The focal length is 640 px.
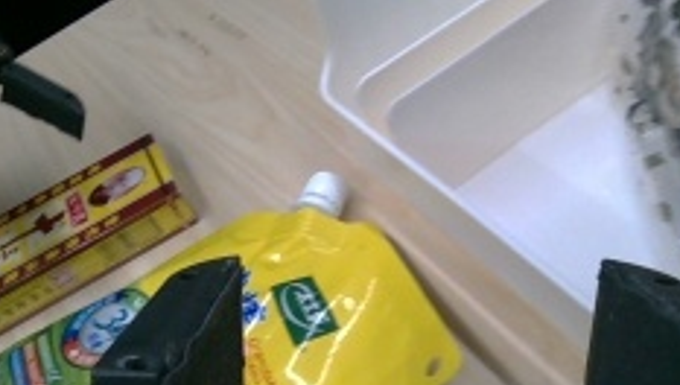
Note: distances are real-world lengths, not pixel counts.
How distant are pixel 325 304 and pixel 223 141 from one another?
15.4cm

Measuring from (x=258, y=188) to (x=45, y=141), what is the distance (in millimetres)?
181

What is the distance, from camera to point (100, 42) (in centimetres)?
50.3

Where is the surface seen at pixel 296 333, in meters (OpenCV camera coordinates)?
(-0.017, 0.055, 0.244)

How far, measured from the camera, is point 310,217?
0.286m

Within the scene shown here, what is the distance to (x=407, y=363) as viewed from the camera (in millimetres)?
213

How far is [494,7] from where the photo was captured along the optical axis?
0.926 ft

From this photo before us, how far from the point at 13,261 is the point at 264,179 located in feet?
0.427

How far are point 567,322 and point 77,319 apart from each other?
208 mm

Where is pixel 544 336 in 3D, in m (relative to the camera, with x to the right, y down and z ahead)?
(0.077, 0.054, 0.232)

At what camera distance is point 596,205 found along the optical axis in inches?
10.44

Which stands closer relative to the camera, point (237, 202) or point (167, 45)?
point (237, 202)

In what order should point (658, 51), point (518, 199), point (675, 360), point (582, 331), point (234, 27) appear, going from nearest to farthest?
point (675, 360) < point (582, 331) < point (658, 51) < point (518, 199) < point (234, 27)

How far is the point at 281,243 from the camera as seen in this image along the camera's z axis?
28.3cm

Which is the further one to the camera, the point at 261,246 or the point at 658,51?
the point at 261,246

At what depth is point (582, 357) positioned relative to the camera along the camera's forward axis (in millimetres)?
222

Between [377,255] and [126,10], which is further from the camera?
[126,10]

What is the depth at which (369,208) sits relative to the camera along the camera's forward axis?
11.93 inches

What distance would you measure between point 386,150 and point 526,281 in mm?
76

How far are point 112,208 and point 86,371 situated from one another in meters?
0.092

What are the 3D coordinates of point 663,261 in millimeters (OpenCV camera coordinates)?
(120, 25, 230)

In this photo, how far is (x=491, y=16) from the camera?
0.283 metres

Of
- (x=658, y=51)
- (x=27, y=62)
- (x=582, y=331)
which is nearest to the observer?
(x=582, y=331)
